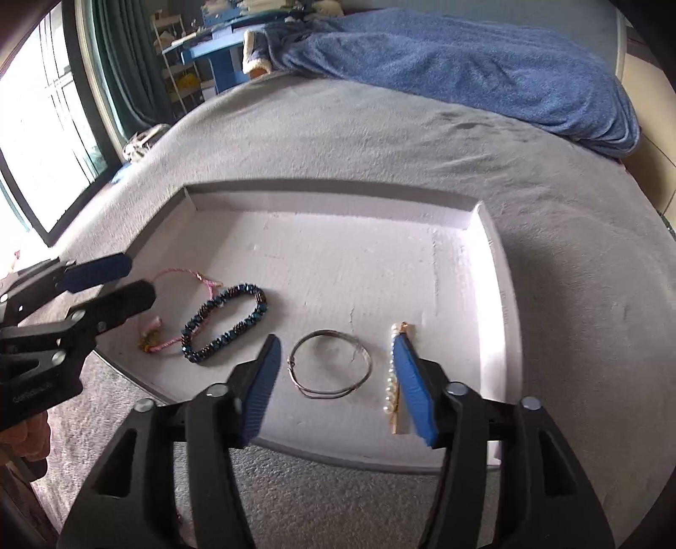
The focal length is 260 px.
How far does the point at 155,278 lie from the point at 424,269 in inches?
9.14

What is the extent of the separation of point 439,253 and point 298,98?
55.1 cm

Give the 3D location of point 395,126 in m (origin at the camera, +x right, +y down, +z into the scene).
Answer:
(0.097, -0.242, 0.362)

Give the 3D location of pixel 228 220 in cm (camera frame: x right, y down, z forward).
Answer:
(-10.5, -5.6, 23.8)

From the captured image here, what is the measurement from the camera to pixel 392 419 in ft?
0.408

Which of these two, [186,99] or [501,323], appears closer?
[501,323]

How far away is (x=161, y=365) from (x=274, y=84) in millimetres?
775

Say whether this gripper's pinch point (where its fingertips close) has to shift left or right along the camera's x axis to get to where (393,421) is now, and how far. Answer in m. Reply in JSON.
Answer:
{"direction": "right", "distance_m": 0.031}

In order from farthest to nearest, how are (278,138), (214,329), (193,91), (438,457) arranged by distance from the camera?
(193,91) > (278,138) > (214,329) > (438,457)

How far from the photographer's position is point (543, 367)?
12.9 cm

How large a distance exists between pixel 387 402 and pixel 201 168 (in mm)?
378

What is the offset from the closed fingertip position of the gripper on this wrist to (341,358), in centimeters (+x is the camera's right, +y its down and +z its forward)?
(0.3, 1.2, 2.0)

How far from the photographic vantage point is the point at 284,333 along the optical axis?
162 mm

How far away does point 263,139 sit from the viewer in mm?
365

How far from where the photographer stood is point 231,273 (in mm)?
197

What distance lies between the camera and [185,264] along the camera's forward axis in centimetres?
20.7

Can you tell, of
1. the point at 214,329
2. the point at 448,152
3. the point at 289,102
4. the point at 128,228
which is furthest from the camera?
the point at 289,102

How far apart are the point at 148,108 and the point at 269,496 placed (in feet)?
6.867

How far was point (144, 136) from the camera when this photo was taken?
1.127m

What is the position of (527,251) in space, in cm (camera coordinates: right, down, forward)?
(18.0, -2.4, 19.4)

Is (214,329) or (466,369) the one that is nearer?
(466,369)

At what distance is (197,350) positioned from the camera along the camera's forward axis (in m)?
0.156

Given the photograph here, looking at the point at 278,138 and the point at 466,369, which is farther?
the point at 278,138

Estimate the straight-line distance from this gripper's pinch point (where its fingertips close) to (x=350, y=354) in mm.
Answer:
25

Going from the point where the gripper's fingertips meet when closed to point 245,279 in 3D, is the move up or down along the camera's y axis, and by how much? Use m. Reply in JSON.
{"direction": "up", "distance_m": 0.035}

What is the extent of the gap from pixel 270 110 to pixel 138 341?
514 mm

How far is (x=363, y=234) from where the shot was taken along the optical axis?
20.9 cm
